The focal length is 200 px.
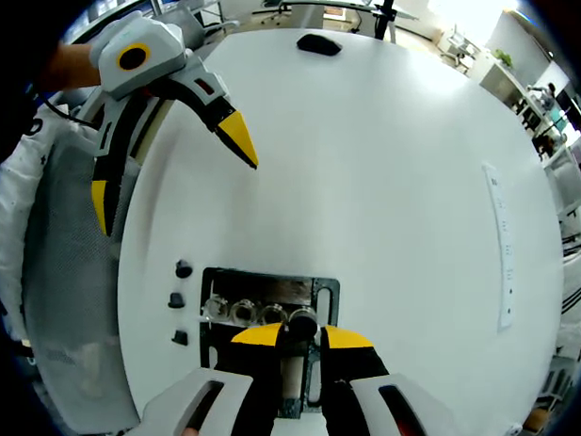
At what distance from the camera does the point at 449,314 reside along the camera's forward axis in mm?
165

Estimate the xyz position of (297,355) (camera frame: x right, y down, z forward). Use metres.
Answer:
(0.004, 0.107, 0.130)

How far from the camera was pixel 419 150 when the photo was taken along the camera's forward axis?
233mm

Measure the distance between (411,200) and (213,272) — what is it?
0.238 metres

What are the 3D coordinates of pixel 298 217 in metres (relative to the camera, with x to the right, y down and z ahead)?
(0.008, -0.001, 0.206)

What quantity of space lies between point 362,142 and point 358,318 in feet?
0.688

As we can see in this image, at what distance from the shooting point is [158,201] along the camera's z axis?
219 mm

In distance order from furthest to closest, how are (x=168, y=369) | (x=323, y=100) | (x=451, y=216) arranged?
(x=323, y=100) > (x=451, y=216) > (x=168, y=369)

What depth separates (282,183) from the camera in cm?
21.8

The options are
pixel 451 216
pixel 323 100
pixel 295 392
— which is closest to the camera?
pixel 295 392

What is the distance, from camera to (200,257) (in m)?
0.196

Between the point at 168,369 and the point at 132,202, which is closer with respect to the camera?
the point at 168,369

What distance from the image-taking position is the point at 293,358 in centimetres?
13.9

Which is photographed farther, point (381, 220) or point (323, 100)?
point (323, 100)

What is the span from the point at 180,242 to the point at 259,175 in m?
0.119

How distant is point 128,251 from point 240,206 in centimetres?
17.2

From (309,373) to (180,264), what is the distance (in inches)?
6.80

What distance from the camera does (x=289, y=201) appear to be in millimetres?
212

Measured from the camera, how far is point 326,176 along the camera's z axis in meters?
0.220

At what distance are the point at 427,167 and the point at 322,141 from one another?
15.2 centimetres

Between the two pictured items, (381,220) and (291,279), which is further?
(381,220)

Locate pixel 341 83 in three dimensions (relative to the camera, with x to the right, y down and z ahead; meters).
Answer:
(0.083, -0.231, 0.276)

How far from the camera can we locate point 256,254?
0.642 ft
